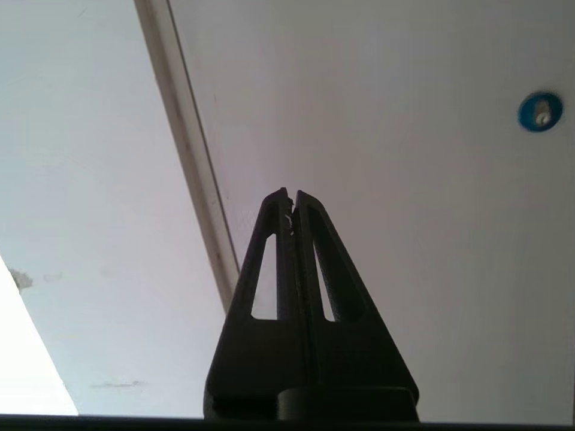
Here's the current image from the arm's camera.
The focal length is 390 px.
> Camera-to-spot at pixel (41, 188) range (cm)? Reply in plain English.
63.1 cm, roughly.
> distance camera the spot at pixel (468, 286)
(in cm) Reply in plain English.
Approximately 61.9 cm.
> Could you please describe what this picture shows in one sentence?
A black gripper with two tapering fingers points towards a plain pale surface, which has a brownish strip running along it and a small round blue object on the right.
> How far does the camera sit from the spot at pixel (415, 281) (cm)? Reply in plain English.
Close to 62.7 cm.
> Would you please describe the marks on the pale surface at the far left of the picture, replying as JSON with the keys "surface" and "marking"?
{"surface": "pale, mostly plain", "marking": "a small dark blemish and a faint smudged line"}
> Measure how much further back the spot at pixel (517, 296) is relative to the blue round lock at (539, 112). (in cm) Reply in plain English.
Around 8.7 cm deeper.
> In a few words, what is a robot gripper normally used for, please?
Grasping and holding objects.
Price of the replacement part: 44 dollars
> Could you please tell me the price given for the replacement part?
The replacement part is priced at 44 dollars.
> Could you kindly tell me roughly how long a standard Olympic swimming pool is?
A standard Olympic swimming pool is 50 metres long.
